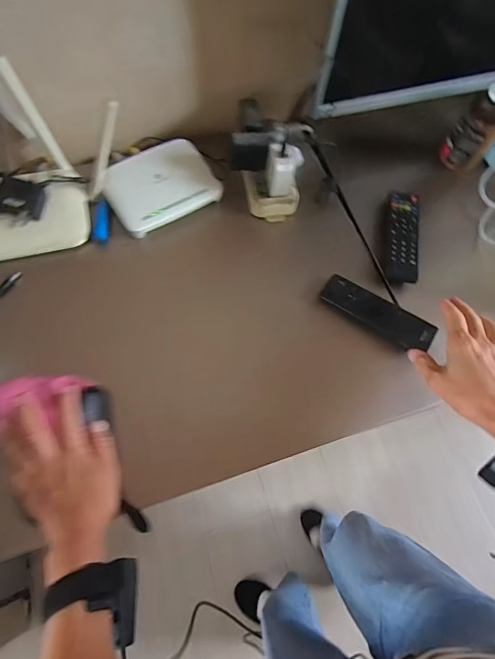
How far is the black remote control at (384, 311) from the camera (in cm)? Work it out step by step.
Edges: (323, 285), (431, 345)
True span across the view ~ 16.0 cm
Span in the image = sqrt((431 - 323)**2 + (345 - 285)**2) = 124 px
Focal length ~ 380 px
Distance from the camera = focal length * true span / span in the image = 380 * 16.0 / 124 = 49.0 cm
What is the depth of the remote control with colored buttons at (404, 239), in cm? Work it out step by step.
Edges: (402, 192), (402, 285)
True span across the view ~ 13.3 cm
Span in the image = 285 - 192 = 93 px
Distance from the camera = focal length * true span / span in the image = 380 * 13.3 / 93 = 54.3 cm
